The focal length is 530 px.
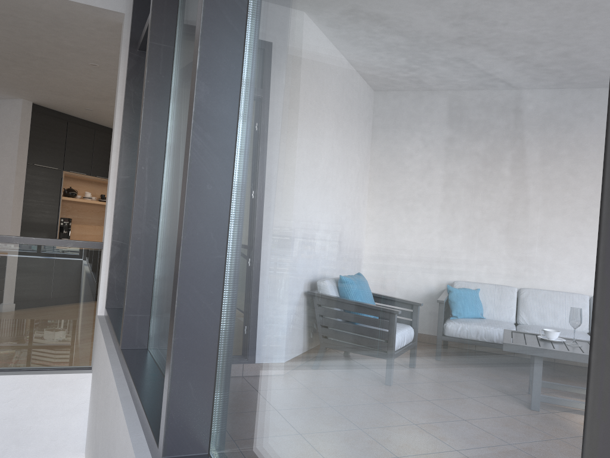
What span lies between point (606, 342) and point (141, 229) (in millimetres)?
2420

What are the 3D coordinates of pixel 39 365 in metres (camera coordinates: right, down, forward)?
(-1.81, 0.93, 3.60)

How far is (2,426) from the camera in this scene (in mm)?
3423

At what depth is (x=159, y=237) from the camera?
249 cm

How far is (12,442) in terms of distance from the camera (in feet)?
11.3

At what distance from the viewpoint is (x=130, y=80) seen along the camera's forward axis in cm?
365

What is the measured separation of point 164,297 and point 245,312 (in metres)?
1.12

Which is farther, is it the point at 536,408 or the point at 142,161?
the point at 142,161

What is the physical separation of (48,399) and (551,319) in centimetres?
378

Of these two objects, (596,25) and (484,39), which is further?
(484,39)

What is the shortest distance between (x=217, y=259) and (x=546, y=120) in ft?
3.41

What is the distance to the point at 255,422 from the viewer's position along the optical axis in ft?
3.63

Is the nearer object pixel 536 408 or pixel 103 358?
pixel 536 408

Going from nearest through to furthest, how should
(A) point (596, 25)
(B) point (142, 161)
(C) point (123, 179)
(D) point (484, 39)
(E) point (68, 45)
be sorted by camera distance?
1. (A) point (596, 25)
2. (D) point (484, 39)
3. (B) point (142, 161)
4. (C) point (123, 179)
5. (E) point (68, 45)

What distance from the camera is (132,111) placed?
3.66 meters

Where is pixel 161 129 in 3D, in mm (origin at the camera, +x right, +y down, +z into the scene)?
(-691, -479, 2538)

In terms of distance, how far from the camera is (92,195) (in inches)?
343

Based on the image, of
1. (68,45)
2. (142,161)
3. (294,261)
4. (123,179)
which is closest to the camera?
(294,261)

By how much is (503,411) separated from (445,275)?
156 mm

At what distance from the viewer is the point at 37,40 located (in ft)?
14.5

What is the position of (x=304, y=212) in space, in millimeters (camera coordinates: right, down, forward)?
(-2, -31, 972)

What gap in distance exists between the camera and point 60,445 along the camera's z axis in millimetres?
3565

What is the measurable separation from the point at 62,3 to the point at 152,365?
271 centimetres
